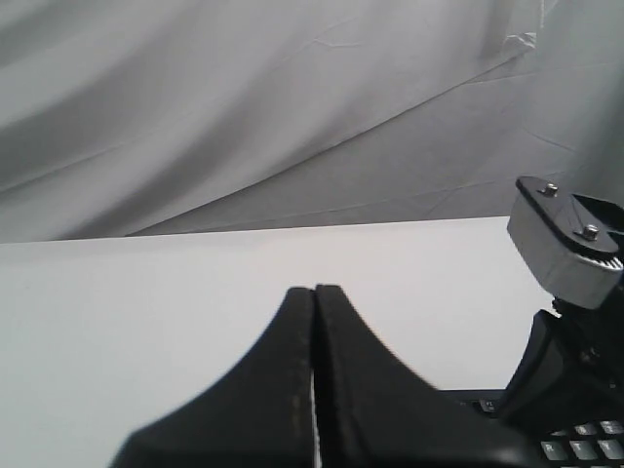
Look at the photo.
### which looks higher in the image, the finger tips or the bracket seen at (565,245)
The bracket seen at (565,245)

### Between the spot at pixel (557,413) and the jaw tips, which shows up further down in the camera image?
The spot at pixel (557,413)

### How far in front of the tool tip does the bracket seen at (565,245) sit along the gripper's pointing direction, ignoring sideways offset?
1.8 cm

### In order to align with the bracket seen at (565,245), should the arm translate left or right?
Right

